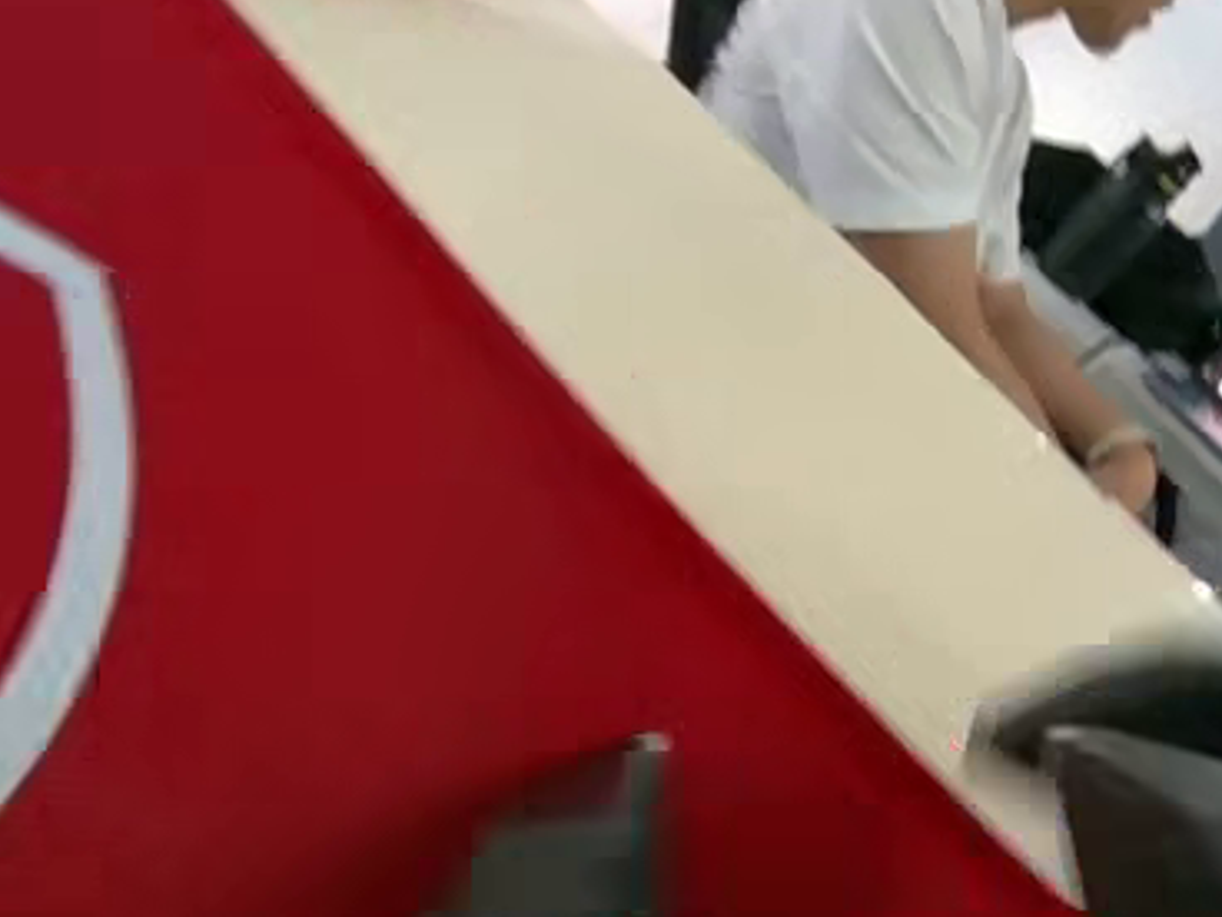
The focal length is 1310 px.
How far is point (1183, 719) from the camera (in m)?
0.154
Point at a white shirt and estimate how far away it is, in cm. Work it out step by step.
Location: (865, 78)
Edge pixels: (717, 62), (1029, 85)
Size in pixels = √((1029 - 717)² + (85 - 62)²) = 313 px
Real size ≈ 24.4 cm
Distance from the camera = focal length · real size / size in pixels = 1310 · 24.4 / 313 = 102.1 cm
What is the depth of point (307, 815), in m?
0.095
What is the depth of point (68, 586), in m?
0.095
